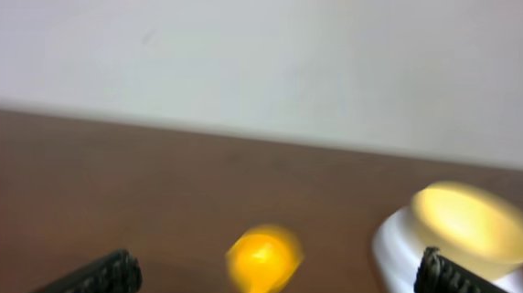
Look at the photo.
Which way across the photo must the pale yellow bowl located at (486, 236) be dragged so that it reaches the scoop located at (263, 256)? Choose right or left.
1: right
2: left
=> 2
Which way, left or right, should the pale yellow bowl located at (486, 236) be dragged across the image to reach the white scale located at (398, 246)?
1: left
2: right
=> 1
